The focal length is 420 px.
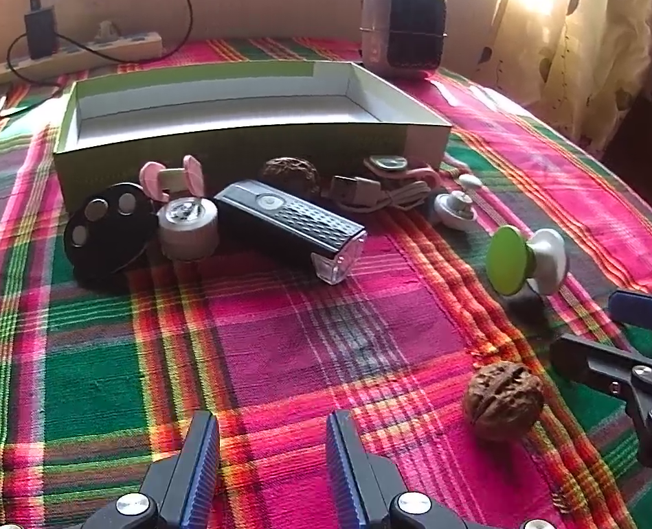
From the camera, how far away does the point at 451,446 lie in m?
0.131

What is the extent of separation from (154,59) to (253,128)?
34.1 cm

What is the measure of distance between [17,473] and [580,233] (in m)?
0.341

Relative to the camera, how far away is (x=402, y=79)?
1.590ft

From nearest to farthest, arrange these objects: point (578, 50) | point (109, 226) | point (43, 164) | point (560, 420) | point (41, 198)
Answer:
point (560, 420)
point (109, 226)
point (41, 198)
point (43, 164)
point (578, 50)

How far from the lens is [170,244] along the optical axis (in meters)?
0.171

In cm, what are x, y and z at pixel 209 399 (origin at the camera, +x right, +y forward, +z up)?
(-3.8, 13.1, -4.4)

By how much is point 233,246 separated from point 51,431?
0.113 meters

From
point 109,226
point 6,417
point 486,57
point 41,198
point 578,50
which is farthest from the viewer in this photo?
point 486,57

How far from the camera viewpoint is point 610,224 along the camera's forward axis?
0.969ft

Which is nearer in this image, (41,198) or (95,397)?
(95,397)

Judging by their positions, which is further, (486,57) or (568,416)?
(486,57)

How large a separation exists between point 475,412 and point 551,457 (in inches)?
1.69

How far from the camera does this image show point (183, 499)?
0.230 ft

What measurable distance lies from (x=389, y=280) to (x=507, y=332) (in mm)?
59

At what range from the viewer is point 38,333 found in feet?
0.448

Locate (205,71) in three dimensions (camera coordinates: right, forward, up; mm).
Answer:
(-92, 311, 160)

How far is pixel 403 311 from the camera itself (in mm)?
176

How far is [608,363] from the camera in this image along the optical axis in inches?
5.58

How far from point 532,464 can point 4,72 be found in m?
0.599

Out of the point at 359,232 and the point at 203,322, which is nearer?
the point at 203,322

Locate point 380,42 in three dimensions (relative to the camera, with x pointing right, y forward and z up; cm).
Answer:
(6.9, 43.7, 25.5)

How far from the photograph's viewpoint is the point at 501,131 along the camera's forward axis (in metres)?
0.401
